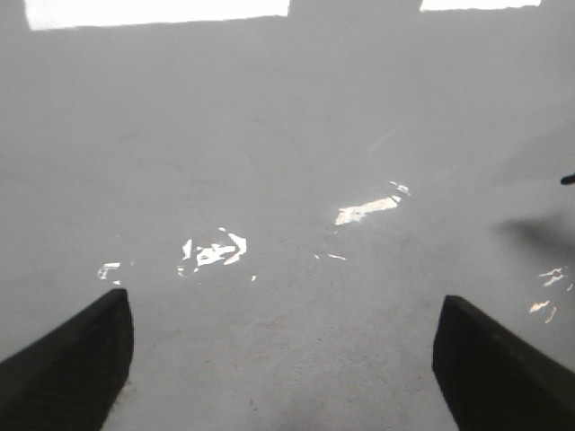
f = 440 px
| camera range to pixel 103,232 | 16.9 cm |
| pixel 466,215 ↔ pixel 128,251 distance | 17.3 cm |
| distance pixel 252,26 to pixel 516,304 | 20.6 cm |
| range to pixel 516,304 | 25.3 cm |
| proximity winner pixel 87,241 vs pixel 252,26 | Pixel 87,241 |
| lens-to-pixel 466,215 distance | 24.1 cm |
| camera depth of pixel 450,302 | 10.9 cm |
